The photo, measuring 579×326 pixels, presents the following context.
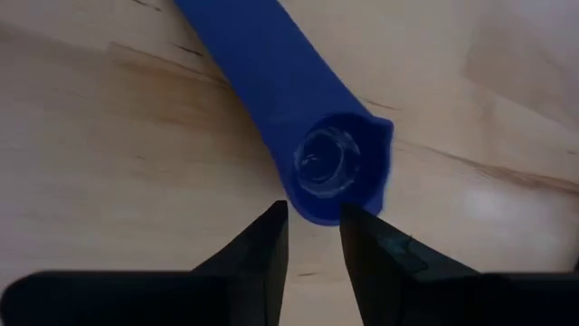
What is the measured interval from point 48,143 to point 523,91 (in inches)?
10.66

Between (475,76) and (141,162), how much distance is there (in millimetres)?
193

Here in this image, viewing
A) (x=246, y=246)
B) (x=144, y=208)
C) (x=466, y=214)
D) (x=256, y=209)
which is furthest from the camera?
(x=466, y=214)

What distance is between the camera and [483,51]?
17.6 centimetres

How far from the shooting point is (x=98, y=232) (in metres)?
0.12

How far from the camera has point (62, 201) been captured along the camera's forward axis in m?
0.11

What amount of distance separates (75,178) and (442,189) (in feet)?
0.67

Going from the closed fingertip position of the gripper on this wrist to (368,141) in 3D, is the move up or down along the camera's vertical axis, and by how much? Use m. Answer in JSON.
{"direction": "up", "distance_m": 0.030}

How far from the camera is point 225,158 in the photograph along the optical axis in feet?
0.44

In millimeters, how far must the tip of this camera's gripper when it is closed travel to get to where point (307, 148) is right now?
38

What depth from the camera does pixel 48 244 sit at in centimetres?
11.4

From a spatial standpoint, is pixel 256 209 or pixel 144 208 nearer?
pixel 144 208

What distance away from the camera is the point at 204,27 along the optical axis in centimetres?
11.0

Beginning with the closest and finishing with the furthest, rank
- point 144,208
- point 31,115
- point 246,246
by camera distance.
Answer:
point 246,246 < point 31,115 < point 144,208

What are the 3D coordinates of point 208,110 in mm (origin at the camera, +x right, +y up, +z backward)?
(-35, 23, -124)

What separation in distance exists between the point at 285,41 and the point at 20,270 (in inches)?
5.42

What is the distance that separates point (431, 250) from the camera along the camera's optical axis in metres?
0.07

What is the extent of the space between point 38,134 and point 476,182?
247 millimetres

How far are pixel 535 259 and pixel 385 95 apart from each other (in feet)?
0.81

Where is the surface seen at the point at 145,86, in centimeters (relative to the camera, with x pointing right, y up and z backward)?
(-5.7, 3.1, -11.3)

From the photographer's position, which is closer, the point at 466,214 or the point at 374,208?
the point at 374,208

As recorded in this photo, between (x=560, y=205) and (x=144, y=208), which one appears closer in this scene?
(x=144, y=208)

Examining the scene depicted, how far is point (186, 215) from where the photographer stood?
0.13 m

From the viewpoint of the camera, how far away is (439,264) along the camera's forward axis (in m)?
0.06

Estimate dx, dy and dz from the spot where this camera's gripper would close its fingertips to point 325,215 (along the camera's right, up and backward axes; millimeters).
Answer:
(5, -3, -24)

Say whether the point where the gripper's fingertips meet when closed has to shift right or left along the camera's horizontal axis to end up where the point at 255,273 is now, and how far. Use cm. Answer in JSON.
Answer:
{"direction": "left", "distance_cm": 1.7}

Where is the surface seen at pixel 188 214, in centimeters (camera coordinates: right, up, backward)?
(-4.7, -2.2, -13.3)
